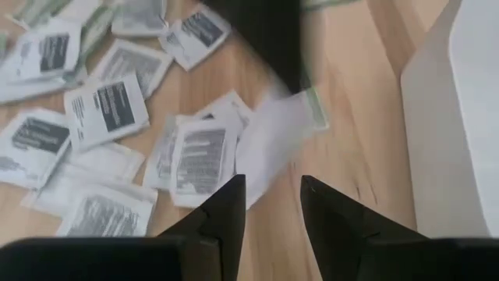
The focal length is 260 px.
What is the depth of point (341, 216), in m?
0.07
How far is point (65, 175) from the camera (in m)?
0.17
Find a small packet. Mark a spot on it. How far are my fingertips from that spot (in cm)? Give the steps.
Where the fingertips would meet: at (280, 183), depth ≈ 10.9 cm
Small packet: at (104, 105), depth ≈ 18.8 cm
Forward = object depth - fingertip depth = 18.8 - 10.9 = 7.9 cm
Right of the fingertips ≈ -12.2 cm
Down from the fingertips ≈ -4.4 cm
Distance = √(forward² + right² + down²) = √(7.9² + (-12.2)² + (-4.4)²) = 15.2 cm
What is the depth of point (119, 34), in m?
0.21
